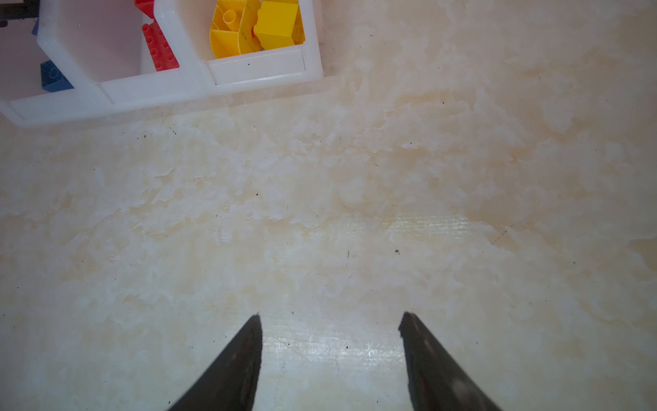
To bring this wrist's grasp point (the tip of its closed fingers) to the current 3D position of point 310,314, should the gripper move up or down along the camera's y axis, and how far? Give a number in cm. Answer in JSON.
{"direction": "down", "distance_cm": 5.6}

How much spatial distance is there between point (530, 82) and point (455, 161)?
0.10 meters

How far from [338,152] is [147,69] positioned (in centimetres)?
25.7

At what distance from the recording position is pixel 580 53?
0.677 feet

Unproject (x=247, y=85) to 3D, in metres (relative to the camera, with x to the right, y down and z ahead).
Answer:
(-0.080, -0.099, 0.221)

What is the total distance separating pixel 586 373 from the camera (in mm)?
180

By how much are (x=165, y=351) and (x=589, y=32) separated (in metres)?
0.50

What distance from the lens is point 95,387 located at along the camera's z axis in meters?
0.25

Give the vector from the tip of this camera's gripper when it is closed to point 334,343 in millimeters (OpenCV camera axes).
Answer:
(4, 77, 119)

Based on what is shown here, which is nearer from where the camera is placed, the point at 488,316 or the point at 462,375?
the point at 462,375

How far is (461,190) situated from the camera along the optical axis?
0.689ft

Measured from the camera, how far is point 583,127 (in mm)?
200

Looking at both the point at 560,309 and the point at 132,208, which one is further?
the point at 132,208

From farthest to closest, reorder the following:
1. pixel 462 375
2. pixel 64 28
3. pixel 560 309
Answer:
pixel 64 28
pixel 560 309
pixel 462 375

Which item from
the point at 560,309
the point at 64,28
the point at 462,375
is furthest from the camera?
the point at 64,28

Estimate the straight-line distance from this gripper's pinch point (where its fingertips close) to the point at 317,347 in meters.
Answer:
0.15

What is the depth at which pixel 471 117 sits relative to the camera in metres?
0.22

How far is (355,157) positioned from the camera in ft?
0.75

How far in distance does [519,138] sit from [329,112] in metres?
0.18

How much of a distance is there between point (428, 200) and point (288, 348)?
0.613 feet

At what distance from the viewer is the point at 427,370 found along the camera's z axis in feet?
0.23

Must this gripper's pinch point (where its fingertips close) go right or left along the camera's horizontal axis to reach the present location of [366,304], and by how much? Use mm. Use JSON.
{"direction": "right", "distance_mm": 34}

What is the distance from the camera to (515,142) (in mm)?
207

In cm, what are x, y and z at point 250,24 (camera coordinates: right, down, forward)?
(-7.9, -15.6, 22.4)

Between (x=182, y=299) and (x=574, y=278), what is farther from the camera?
(x=182, y=299)

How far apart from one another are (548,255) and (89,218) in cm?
47.7

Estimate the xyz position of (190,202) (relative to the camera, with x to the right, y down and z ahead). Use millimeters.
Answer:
(-155, 7, 254)
